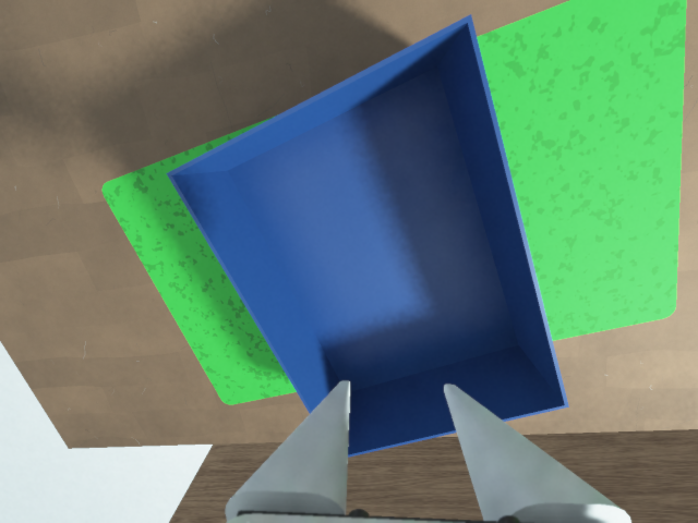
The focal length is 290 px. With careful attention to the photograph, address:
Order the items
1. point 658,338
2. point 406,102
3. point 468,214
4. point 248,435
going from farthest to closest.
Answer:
point 248,435, point 658,338, point 468,214, point 406,102

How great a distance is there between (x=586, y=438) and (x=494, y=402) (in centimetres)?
56.8

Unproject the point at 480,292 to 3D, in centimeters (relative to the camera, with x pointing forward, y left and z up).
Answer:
(26.6, -12.1, -2.9)

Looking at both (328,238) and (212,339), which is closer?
(328,238)

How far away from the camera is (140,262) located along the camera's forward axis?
28.8 cm

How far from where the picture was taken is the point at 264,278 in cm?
24.1

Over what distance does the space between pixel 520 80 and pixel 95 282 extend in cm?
42.8

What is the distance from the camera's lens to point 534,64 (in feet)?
0.679

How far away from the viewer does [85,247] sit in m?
0.288

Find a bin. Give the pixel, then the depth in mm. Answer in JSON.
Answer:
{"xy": [385, 245], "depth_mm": 258}

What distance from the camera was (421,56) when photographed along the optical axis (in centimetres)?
16.4

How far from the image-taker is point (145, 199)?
0.266 meters

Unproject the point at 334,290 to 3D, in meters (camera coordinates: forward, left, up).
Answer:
(0.277, 0.014, -0.028)

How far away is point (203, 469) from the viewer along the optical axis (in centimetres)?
65.2

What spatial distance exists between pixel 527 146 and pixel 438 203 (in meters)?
0.077

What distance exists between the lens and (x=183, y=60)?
22.5 centimetres

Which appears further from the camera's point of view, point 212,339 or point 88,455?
point 88,455

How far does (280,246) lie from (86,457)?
7.513ft
